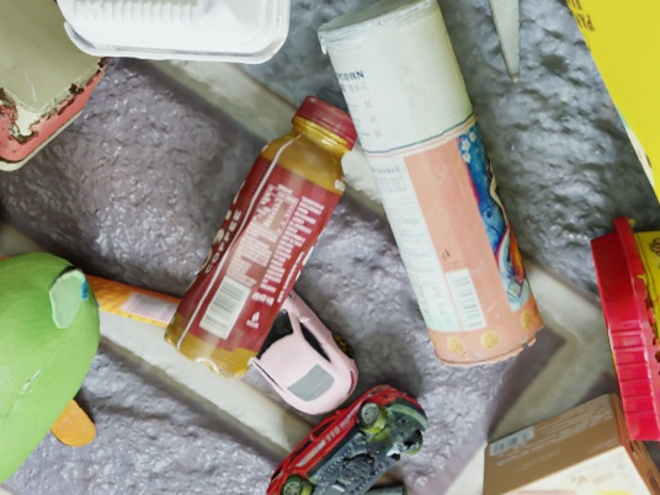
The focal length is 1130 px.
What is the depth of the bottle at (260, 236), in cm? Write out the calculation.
Opposite edges: (335, 107), (199, 363)
True span ≈ 17.7 cm
Span in pixels = √((335 - 199)² + (363 - 107)²) = 290 px
Depth = focal length · true span / span in pixels = 1130 · 17.7 / 290 = 69.0 cm
